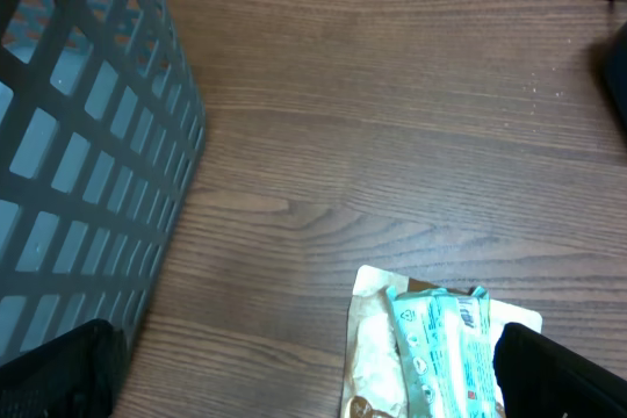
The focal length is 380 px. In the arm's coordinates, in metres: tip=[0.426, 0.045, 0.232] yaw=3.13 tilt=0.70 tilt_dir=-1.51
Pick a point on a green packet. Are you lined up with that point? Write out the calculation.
Green packet: at (441, 318)
Spot straight below the gripper: (314, 315)
Error right in the image ≈ 0.097 m
Error up in the image ≈ 0.000 m
Image right, in the arm's axes = (cos(yaw), sin(yaw)) = (cos(3.13), sin(3.13)) = (-1.000, 0.012)
Image up, in the arm's axes = (-sin(yaw), cos(yaw)) = (-0.012, -1.000)
Move = error right × image right + error up × image up = 0.097 × (-1.000, 0.012) + 0.000 × (-0.012, -1.000) = (-0.097, 0.001) m
Goal = tip + move = (0.426, 0.045) + (-0.097, 0.001) = (0.329, 0.046) m
Length of the move = √((-0.097)² + 0.001²) = 0.097 m
Lined up (within 0.02 m)? 0.097 ≥ 0.02, so no
